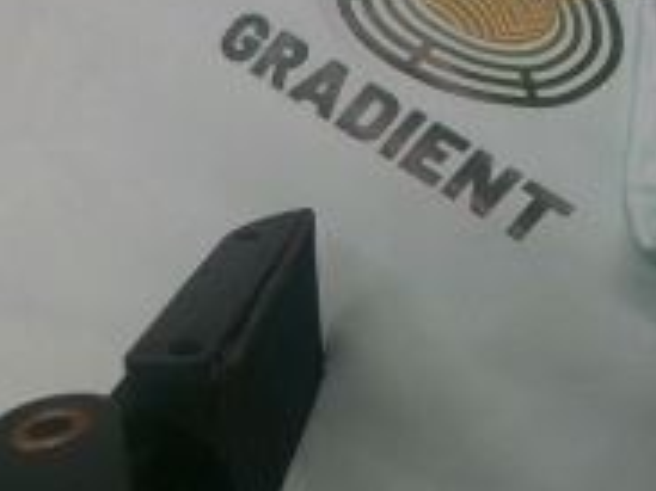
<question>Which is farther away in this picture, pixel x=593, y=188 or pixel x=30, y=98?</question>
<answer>Pixel x=30, y=98 is the more distant one.</answer>
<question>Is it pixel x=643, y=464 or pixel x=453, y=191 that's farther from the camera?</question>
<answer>I think pixel x=453, y=191.</answer>
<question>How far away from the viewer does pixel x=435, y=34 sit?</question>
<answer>It's roughly 0.13m from the lens.</answer>
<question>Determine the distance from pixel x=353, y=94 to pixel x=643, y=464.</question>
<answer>It's about 0.08m.</answer>
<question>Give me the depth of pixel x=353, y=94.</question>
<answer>0.13m, roughly.</answer>
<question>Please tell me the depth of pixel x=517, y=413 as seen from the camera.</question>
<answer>Maybe 0.09m.</answer>
